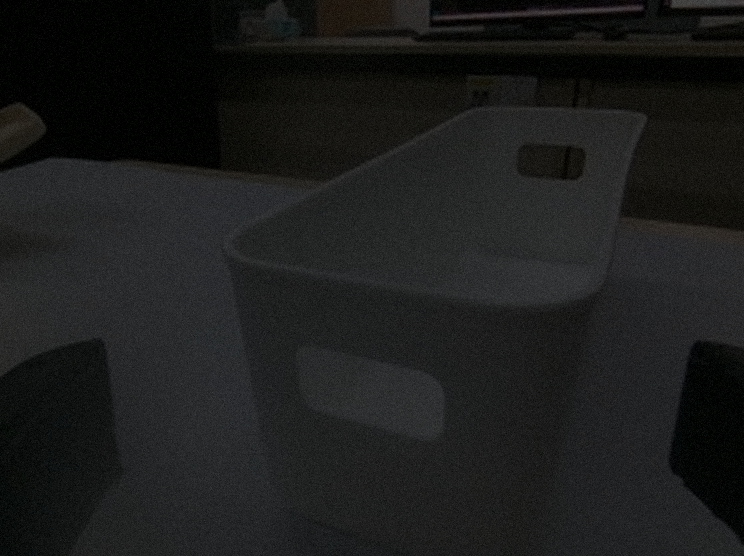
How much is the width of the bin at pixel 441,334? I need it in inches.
3.4
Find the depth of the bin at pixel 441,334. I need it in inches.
5.1
